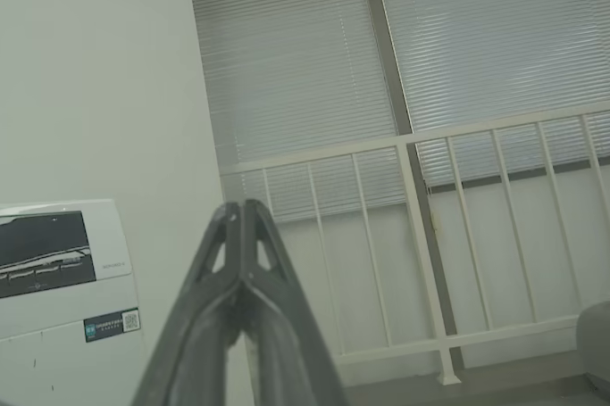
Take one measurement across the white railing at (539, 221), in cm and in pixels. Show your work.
Physical size: about 79.7 cm
Edges: (522, 115), (558, 329)
Size in pixels = sqrt((558 - 522)^2 + (329 - 115)^2) = 217 px
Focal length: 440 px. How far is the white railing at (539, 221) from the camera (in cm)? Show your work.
Distance from the camera = focal length * physical size / size in pixels = 440 * 79.7 / 217 = 161.6 cm
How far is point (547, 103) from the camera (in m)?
1.636
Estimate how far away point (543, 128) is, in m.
1.598
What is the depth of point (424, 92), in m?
1.670
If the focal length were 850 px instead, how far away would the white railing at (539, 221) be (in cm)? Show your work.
Distance from the camera = focal length * physical size / size in pixels = 850 * 79.7 / 217 = 312.2 cm
